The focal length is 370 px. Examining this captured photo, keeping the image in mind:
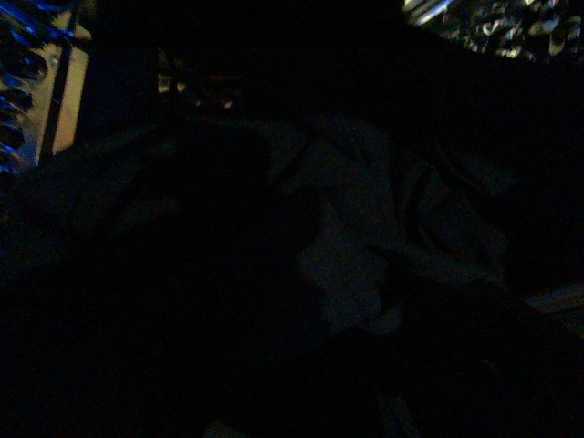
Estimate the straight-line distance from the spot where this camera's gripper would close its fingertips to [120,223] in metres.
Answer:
0.093

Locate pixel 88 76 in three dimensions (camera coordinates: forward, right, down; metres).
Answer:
(0.278, -0.157, -0.114)

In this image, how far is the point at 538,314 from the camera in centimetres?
8.3

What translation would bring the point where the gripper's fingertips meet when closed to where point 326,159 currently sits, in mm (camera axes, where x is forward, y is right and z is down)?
(78, 7, -50)

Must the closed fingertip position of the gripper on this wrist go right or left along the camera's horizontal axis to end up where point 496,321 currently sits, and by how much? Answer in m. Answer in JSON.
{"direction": "right", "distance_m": 0.041}

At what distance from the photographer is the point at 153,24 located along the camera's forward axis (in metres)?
0.304

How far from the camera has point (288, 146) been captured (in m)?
0.176

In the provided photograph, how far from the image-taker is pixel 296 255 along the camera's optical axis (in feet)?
0.442

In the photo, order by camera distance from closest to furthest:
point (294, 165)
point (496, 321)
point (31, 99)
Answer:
point (496, 321) < point (294, 165) < point (31, 99)

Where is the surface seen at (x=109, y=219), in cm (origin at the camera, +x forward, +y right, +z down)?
(14.6, -7.3, -0.2)

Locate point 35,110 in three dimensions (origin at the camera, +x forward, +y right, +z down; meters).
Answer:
(0.252, -0.179, -0.079)

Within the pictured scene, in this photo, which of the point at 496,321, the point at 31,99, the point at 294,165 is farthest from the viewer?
the point at 31,99

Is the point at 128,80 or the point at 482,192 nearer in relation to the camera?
the point at 482,192

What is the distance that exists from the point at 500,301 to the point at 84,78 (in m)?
0.310

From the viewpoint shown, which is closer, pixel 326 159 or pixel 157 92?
pixel 326 159

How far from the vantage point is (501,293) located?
9.1 centimetres

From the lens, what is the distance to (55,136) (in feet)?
0.827

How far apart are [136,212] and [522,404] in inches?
5.59

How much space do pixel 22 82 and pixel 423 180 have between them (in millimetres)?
280

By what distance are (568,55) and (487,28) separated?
0.068 meters

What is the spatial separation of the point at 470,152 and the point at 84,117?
26.3cm

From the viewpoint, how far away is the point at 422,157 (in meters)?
0.212

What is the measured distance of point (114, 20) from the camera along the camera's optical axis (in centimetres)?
29.6

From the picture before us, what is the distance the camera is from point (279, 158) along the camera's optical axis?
0.172 metres

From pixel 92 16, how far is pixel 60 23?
0.024 m

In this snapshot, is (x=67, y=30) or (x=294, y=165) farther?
(x=67, y=30)
